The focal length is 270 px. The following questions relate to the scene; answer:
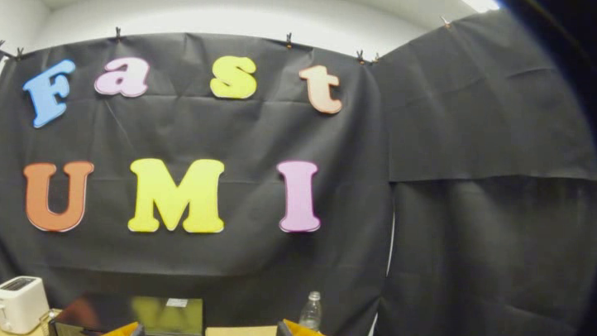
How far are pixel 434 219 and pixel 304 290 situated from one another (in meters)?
0.620

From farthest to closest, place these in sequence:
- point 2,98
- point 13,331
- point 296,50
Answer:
point 296,50 → point 2,98 → point 13,331

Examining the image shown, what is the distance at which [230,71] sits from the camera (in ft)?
3.646

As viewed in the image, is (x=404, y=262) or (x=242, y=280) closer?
(x=242, y=280)

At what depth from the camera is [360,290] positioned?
1.032m

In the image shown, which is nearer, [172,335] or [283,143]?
[172,335]

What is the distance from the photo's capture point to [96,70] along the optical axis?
865mm

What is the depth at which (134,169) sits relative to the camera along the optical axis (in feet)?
2.787

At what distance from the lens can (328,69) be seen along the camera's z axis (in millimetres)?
1325

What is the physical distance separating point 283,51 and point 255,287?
1.246 m

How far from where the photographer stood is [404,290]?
3.119ft

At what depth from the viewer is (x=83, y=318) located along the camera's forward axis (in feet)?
1.028

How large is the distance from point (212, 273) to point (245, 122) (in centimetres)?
68.8

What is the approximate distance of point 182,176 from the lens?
0.918 meters

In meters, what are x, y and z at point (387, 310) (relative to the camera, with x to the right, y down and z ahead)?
(0.457, 0.660, 0.988)

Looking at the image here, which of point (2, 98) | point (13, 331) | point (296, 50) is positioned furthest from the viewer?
point (296, 50)

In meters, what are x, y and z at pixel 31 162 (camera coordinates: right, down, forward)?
(-0.967, -0.100, 0.622)

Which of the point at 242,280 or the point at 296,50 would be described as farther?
the point at 296,50

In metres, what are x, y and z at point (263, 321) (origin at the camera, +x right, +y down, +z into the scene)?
(-0.097, 0.658, 0.858)

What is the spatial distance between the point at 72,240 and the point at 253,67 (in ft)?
3.732

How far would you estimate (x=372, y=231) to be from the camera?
111.6 centimetres

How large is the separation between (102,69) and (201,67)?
0.449 metres

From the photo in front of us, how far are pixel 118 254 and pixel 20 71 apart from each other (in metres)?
1.097
